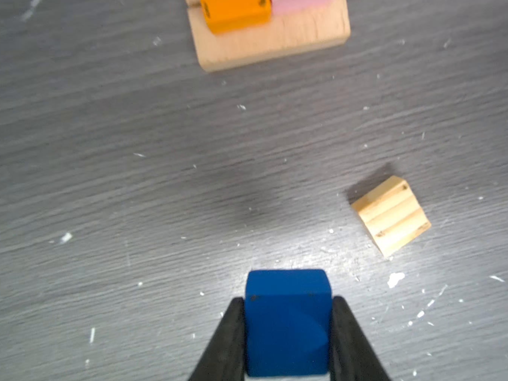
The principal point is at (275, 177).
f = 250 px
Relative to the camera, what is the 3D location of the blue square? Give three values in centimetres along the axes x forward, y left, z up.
(8.3, -0.1, -4.0)
